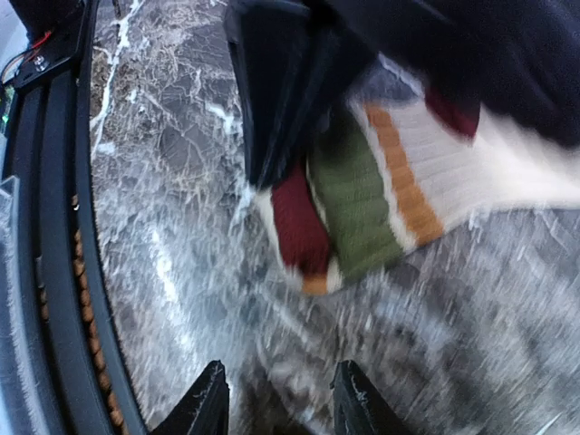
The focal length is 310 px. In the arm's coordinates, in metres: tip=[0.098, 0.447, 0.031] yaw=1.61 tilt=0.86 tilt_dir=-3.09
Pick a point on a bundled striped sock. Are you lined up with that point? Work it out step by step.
Bundled striped sock: at (393, 177)
Spot straight below the gripper: (284, 370)
Gap right in the image ≈ 0.053 m
Gap up in the image ≈ 0.085 m
Image right, in the arm's axes = (cos(yaw), sin(yaw)) = (cos(1.61), sin(1.61)) = (-0.039, 0.999)
Image up, in the arm's axes = (-sin(yaw), cos(yaw)) = (-0.999, -0.039)
Move = gap right × image right + gap up × image up = 0.053 × (-0.039, 0.999) + 0.085 × (-0.999, -0.039) = (-0.087, 0.050) m
New position = tip + move = (0.098, 0.447) + (-0.087, 0.050) = (0.011, 0.497) m
Distance to move = √((-0.087)² + 0.050²) = 0.100 m
Lined up (within 0.02 m)? 0.100 ≥ 0.02, so no
